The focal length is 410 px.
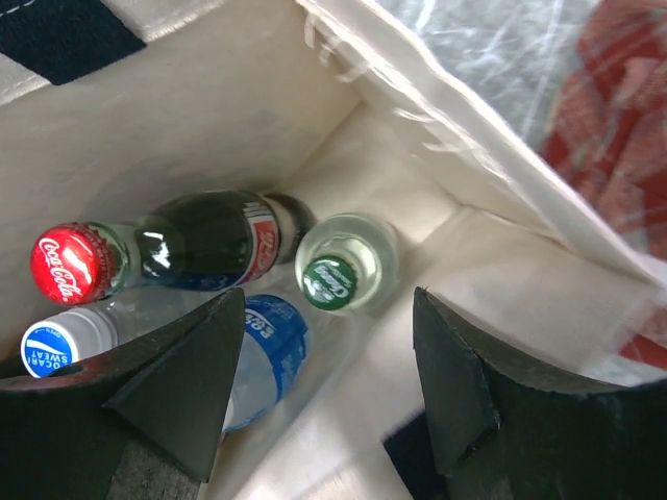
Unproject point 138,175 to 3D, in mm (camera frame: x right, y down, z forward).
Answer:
(-112, -40, 225)

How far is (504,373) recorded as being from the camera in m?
0.072

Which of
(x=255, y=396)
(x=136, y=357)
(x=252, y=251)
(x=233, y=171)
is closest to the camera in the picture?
(x=136, y=357)

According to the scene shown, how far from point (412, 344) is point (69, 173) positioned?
17.5cm

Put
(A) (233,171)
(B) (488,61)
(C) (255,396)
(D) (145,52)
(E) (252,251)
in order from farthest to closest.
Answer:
(B) (488,61)
(A) (233,171)
(E) (252,251)
(C) (255,396)
(D) (145,52)

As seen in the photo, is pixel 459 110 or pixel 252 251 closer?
pixel 459 110

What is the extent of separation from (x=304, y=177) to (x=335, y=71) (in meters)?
0.121

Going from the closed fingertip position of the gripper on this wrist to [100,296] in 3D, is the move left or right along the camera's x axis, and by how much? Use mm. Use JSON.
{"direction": "left", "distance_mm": 74}

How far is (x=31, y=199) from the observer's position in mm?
186

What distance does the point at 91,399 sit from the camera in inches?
2.40

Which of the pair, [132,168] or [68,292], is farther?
[132,168]

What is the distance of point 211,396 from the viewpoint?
0.373 ft

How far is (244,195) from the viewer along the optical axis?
24.9 cm

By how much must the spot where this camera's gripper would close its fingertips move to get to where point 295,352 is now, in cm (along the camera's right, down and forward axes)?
(-2.2, 4.4, 9.3)

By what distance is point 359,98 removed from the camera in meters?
0.332

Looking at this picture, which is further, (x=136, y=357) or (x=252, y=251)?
(x=252, y=251)

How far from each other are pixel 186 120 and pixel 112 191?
0.225 feet

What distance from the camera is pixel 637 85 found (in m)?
0.292

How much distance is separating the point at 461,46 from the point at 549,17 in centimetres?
7.0

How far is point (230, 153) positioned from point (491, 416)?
0.722ft

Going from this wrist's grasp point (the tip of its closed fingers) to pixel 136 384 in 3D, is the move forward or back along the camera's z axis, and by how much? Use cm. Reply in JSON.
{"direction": "back", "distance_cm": 7.6}

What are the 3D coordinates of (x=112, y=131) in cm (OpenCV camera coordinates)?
(-10.1, -5.1, 17.9)

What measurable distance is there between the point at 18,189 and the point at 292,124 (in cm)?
15.2

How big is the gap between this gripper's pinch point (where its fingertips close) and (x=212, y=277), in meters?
0.081

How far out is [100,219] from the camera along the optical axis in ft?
0.774

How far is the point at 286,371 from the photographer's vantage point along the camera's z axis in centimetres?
22.6

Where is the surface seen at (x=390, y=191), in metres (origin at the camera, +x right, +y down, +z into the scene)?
(0.042, -0.048, 0.350)
